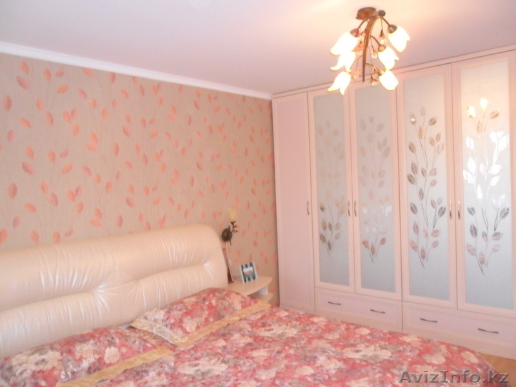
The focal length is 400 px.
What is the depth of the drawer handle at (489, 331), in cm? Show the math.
Opposite edges: (477, 329), (499, 333)
Actual size ≈ 18.1 cm
Apparent size = sqrt((499 - 477)^2 + (333 - 329)^2) = 22 px
Distance from the camera = focal length * actual size / apparent size = 400 * 18.1 / 22 = 329.1 cm
